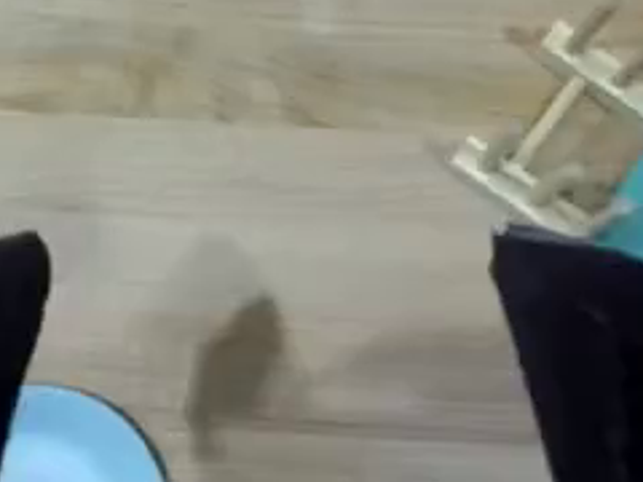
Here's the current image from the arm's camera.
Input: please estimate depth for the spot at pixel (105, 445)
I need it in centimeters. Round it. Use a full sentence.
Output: Relative to the camera, the spot at pixel (105, 445) sits at a depth of 42 cm.
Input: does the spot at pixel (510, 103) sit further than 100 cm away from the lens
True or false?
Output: False.
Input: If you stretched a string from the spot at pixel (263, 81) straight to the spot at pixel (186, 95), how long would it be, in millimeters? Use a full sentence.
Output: The distance from the spot at pixel (263, 81) to the spot at pixel (186, 95) is 37 mm.
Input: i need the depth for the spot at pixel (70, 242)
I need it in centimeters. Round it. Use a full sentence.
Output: The spot at pixel (70, 242) appears at a camera distance of 44 cm.
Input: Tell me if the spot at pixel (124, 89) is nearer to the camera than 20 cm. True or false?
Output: False.
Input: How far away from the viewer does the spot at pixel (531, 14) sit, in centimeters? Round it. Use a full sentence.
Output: The depth of the spot at pixel (531, 14) is 46 cm.
